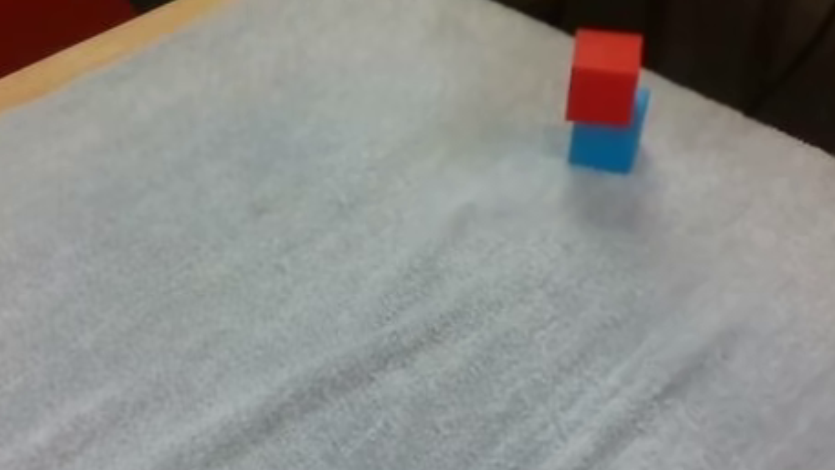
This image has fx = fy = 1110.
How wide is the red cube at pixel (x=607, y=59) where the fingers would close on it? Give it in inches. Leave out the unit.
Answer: 1.4
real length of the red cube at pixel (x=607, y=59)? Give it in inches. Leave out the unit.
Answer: 2.0
